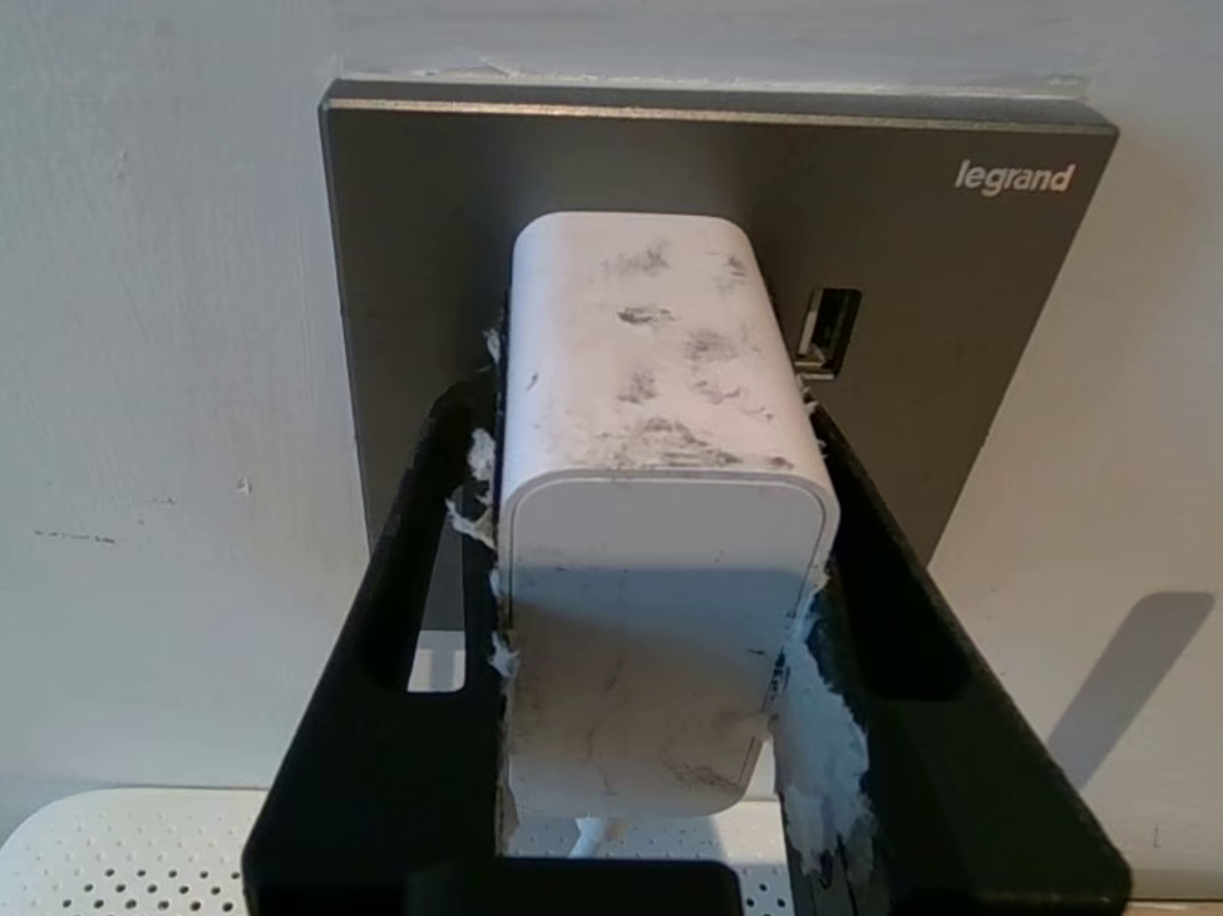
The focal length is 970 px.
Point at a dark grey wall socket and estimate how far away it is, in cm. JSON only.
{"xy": [905, 198], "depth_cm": 10.2}
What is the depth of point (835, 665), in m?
0.08
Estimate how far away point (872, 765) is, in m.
0.07
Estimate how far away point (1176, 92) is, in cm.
10.3
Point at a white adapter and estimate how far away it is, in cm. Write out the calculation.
Position in the image: (667, 500)
Opposite edges: (499, 511), (836, 522)
Apparent size = sqrt((836 - 499)^2 + (522 - 511)^2) = 337 px
Actual size ≈ 3.0 cm
Distance from the camera = focal length * actual size / apparent size = 970 * 3.0 / 337 = 8.6 cm
